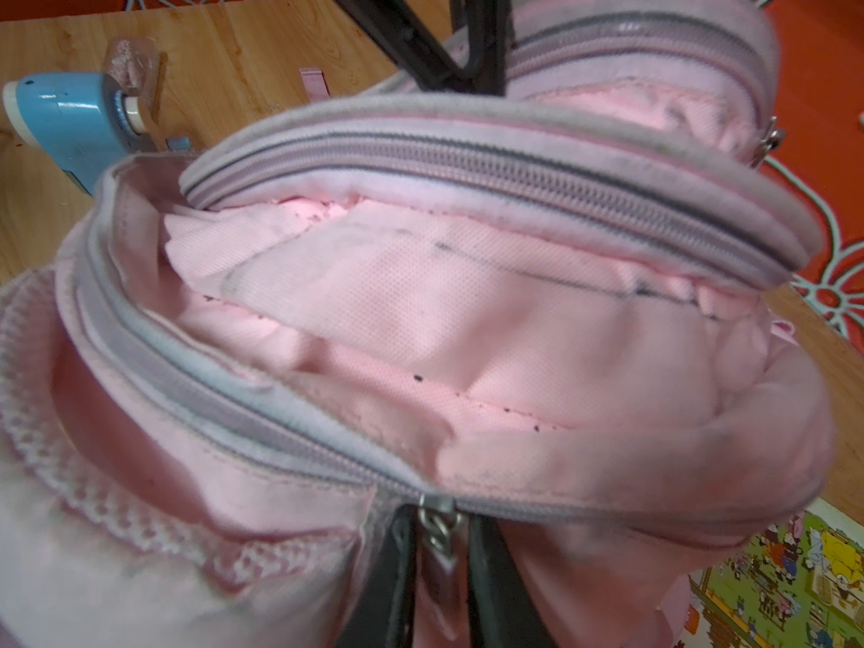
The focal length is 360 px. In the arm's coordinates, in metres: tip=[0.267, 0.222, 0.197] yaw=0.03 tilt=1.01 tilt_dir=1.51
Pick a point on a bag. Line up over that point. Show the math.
Bag: pixel (398, 352)
Where the gripper would land: (437, 519)
Error right in the picture ~ -0.013 m
Error up in the picture ~ 0.032 m
Picture right, in the arm's axes = (cos(yaw), sin(yaw)) = (cos(0.03), sin(0.03)) = (1.000, 0.030)
Picture up, in the arm's axes = (-sin(yaw), cos(yaw)) = (-0.030, 1.000)
Move = error right * picture right + error up * picture up = -0.013 * (1.000, 0.030) + 0.032 * (-0.030, 1.000) = (-0.014, 0.032) m
Goal = tip + move = (0.267, 0.222) + (-0.014, 0.032) = (0.253, 0.254) m
Length of the move = sqrt((-0.014)**2 + 0.032**2) = 0.035 m
Lined up to begin with (within 0.02 m)? 0.035 >= 0.02, so no
